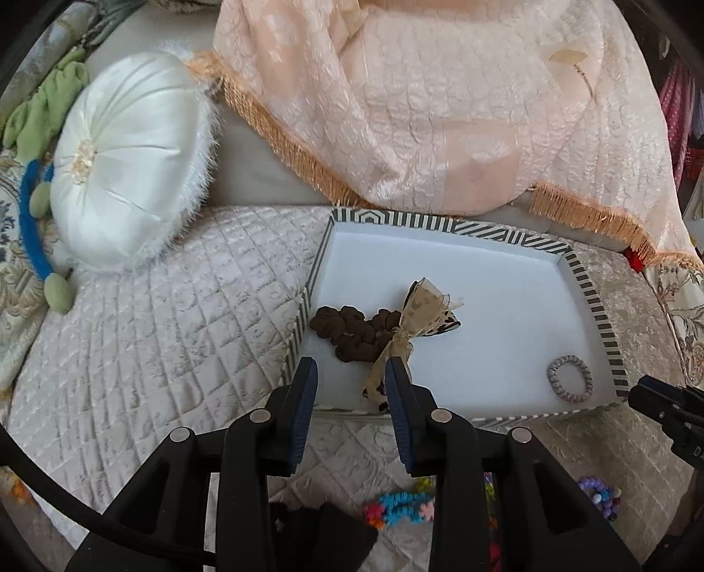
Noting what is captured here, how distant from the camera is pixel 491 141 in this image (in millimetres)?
272

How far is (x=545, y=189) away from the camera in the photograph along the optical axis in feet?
0.97

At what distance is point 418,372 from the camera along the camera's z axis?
0.22 m

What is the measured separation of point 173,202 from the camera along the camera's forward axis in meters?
0.28

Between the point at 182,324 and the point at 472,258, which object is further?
the point at 472,258

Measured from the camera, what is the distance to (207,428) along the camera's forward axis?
0.18 metres

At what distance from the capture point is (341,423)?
192 millimetres

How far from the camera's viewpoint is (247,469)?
5.4 centimetres

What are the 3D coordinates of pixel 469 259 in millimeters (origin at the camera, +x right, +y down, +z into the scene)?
(142, -43, 305)

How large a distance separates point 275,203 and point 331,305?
0.871 ft

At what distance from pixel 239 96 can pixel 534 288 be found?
1.554 feet

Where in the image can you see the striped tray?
(589,286)

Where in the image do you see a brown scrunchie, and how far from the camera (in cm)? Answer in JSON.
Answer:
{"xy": [347, 330], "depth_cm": 22.1}

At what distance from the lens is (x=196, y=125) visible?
10.05 inches

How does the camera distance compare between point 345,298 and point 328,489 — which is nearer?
point 328,489

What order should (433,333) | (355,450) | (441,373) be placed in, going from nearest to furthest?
(355,450) < (441,373) < (433,333)

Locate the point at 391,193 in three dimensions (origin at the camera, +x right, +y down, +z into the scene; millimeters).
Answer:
(52, -136, 341)

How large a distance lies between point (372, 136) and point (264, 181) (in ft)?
0.68

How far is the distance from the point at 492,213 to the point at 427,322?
248 mm
